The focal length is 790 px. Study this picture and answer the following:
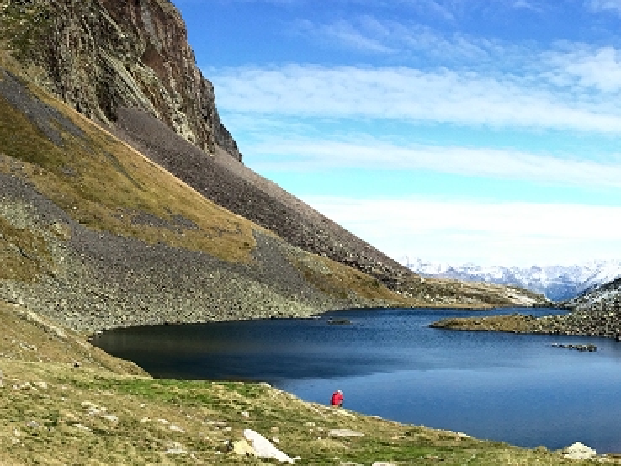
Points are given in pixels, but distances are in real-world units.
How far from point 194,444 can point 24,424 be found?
5.80m

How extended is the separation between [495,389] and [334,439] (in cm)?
4774

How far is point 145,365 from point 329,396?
18758mm

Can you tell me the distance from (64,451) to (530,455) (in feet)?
53.3

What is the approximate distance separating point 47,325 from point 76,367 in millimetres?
18571

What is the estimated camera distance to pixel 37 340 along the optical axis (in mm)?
51788

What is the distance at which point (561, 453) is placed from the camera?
31412 millimetres

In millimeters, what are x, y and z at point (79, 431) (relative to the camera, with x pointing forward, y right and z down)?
(25760, -7798, 6686)

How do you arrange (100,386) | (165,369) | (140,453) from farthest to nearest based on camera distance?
(165,369), (100,386), (140,453)

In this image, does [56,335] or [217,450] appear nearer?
[217,450]

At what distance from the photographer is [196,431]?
28634 mm

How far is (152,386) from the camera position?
120 ft

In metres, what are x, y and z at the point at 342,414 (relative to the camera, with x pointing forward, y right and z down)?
(37.92, 1.27, 8.51)

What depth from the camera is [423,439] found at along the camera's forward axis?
3326 centimetres

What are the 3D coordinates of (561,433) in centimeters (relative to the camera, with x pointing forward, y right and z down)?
(5590, 1609, 1320)

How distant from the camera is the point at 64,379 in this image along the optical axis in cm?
3519

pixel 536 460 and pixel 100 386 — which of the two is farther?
pixel 100 386

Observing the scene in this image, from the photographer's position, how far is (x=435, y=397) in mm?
69535

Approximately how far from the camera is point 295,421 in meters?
33.5

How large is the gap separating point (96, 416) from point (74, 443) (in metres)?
3.97

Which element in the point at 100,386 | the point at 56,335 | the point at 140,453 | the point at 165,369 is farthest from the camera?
the point at 165,369

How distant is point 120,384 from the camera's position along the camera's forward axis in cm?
3640
